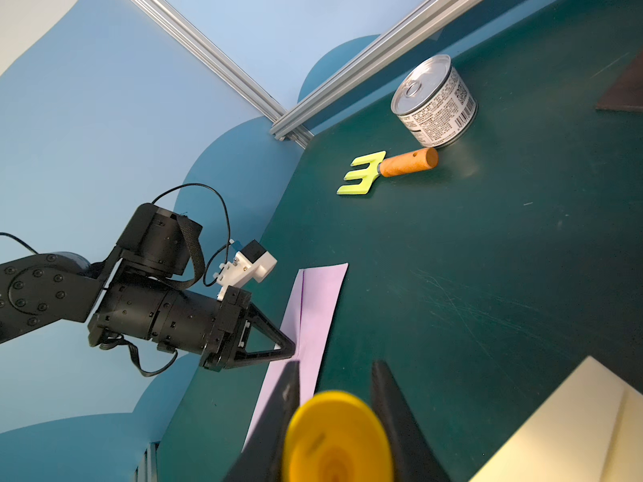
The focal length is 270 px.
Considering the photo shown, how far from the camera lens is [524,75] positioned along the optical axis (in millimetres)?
271

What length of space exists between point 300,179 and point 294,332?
38.2 cm

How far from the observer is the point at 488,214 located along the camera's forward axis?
0.23 metres

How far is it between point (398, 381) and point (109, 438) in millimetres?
597

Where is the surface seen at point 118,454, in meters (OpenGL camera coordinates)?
(-0.383, -0.374, -0.540)

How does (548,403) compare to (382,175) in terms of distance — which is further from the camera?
(382,175)

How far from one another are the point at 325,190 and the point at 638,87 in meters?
0.40

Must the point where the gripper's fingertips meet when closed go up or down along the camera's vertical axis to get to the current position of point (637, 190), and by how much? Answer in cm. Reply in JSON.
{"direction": "up", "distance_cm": 7.5}

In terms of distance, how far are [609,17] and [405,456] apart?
0.38 m

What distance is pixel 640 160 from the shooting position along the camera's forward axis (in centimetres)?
16.8

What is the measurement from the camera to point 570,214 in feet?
0.61

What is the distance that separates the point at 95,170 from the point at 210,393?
0.43m

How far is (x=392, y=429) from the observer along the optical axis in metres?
0.07

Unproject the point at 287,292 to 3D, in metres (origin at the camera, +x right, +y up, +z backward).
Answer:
(-0.053, -0.074, -0.436)

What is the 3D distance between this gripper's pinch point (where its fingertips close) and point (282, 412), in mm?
24

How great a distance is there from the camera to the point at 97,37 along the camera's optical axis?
504 millimetres

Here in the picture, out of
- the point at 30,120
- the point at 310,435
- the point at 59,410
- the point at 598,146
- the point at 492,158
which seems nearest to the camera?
the point at 310,435

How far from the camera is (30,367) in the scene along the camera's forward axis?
47.3cm

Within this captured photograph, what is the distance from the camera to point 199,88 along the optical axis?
0.60 metres

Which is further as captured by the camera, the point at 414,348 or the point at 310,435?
the point at 414,348

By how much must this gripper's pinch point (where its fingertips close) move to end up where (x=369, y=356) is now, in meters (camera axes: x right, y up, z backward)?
(0.039, -0.057, -0.166)

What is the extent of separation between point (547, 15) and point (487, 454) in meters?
0.41

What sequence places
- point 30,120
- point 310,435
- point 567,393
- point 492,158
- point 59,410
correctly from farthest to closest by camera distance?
point 59,410 > point 30,120 > point 492,158 > point 567,393 > point 310,435

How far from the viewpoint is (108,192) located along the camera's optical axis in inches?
20.30

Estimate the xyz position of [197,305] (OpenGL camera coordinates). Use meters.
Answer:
(-0.127, -0.061, -0.285)

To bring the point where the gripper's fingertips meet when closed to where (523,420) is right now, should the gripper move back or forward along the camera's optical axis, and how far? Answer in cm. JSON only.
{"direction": "forward", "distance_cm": 6.3}

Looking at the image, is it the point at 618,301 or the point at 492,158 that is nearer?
the point at 618,301
